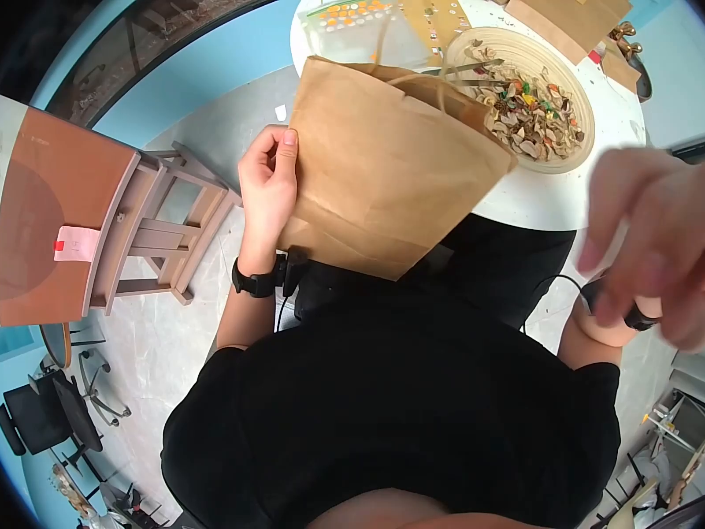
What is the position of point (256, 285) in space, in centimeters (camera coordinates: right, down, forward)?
(-12.0, 2.5, 32.3)

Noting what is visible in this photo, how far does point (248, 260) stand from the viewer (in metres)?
0.301

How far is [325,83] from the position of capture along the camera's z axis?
0.198 m

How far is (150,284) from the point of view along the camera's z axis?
97.8 cm

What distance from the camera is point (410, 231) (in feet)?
0.990

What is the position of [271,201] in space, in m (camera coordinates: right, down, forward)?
(-0.082, -0.064, 0.260)

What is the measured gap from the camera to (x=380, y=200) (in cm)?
27.1

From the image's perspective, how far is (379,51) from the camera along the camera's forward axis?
35.5 centimetres

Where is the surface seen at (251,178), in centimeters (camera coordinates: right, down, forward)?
(-10.4, -8.8, 25.4)

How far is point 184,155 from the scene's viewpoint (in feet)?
3.429

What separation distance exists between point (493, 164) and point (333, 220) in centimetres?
18.9

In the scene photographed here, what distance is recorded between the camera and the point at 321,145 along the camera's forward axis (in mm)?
256

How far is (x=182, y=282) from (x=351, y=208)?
3.380 ft

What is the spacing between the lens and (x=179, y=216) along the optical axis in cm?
119.4

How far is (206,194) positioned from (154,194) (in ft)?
1.200
